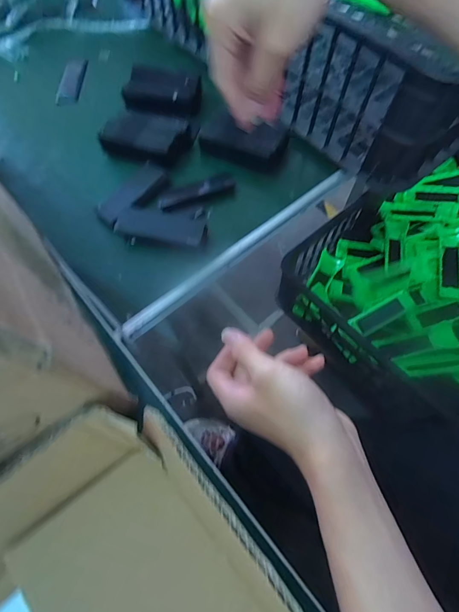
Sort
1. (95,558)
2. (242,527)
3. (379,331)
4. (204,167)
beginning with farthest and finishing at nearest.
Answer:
(379,331)
(204,167)
(95,558)
(242,527)

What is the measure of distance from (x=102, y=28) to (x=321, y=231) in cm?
50.7

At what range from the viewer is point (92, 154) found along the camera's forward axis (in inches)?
17.12

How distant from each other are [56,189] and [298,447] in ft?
1.31

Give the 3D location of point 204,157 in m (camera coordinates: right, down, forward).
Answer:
(-0.031, -0.186, 0.416)

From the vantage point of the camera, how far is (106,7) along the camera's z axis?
21.99 inches

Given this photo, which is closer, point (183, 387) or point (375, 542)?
point (375, 542)

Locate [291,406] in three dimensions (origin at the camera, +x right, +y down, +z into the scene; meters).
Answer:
(0.043, 0.070, 0.232)

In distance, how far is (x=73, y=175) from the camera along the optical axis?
1.376 feet

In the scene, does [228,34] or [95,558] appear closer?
[228,34]

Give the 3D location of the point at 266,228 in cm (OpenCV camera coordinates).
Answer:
(4.2, -8.9, 37.7)

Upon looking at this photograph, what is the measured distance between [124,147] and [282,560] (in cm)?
43.6

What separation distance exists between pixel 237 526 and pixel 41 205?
400 millimetres

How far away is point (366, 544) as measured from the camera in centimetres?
19.8

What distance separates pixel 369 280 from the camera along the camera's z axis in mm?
691

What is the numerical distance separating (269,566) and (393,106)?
38.0cm

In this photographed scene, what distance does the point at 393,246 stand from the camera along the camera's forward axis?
2.319 ft

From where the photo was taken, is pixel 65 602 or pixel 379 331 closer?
pixel 65 602

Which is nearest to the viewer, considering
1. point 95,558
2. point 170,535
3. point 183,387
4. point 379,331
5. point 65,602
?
point 65,602

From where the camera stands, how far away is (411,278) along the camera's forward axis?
53.0cm

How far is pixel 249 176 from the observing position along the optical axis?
41.3 cm

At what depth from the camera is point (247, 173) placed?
0.41 meters

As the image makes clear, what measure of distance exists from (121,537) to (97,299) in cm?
22.3
